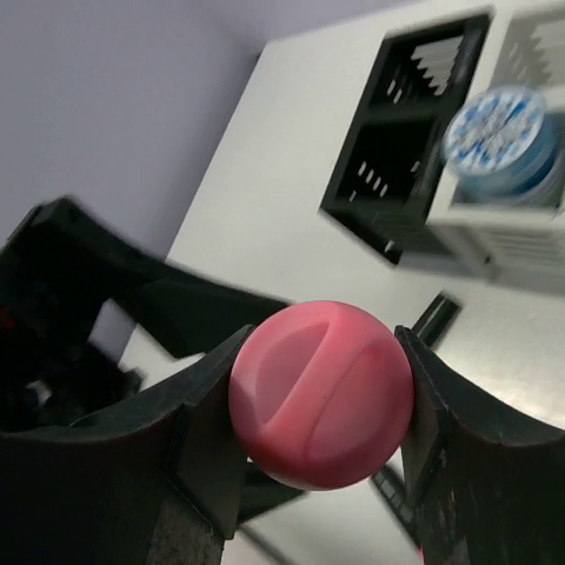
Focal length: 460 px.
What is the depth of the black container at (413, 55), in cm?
42.1
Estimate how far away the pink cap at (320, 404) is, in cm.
10.0
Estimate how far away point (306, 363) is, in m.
0.101
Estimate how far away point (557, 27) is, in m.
0.345
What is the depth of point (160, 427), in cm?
7.0
